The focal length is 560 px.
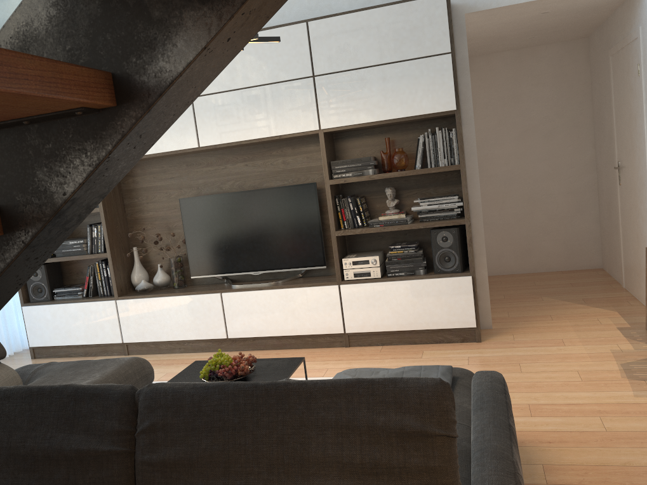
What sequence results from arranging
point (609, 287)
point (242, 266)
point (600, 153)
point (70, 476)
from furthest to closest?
1. point (600, 153)
2. point (609, 287)
3. point (242, 266)
4. point (70, 476)

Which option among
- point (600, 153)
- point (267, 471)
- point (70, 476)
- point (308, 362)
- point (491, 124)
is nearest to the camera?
point (267, 471)

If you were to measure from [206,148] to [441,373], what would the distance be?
9.24 ft

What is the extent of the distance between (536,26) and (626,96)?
990mm

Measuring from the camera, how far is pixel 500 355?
3.83m

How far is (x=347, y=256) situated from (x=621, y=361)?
2.00 metres

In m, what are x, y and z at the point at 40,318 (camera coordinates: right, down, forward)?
(-2.57, 0.69, 5.10)

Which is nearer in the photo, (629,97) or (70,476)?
(70,476)

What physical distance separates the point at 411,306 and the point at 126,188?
8.99 feet

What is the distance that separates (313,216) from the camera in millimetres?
4510

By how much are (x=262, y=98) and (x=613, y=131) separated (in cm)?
314

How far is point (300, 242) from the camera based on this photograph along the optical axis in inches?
180

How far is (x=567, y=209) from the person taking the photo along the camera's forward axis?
6028mm

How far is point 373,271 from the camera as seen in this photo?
4289 millimetres

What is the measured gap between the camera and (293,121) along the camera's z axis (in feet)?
13.9

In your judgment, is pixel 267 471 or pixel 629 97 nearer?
pixel 267 471

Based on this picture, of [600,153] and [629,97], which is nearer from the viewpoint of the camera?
[629,97]

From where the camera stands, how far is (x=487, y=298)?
441 cm

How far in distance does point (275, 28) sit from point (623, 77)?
9.31 ft

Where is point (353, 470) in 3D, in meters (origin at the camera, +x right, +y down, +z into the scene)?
(0.05, 0.41, 1.01)

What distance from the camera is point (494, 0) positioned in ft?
13.4

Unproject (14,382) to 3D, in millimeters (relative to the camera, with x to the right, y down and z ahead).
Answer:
(-1791, 811, 3260)

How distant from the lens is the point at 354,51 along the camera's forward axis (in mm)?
4044
